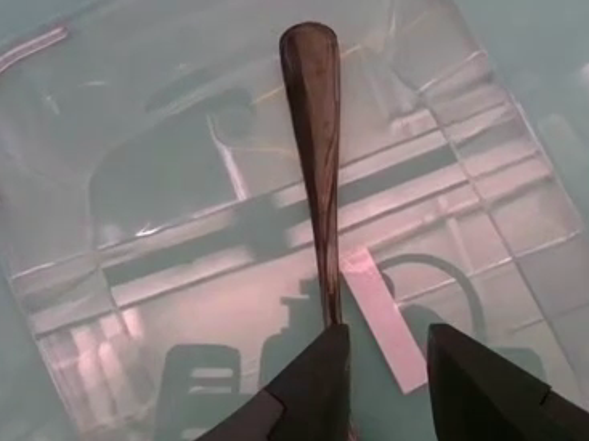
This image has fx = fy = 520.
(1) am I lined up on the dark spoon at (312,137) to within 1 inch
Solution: no
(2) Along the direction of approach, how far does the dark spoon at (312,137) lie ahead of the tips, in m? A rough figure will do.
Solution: about 0.05 metres
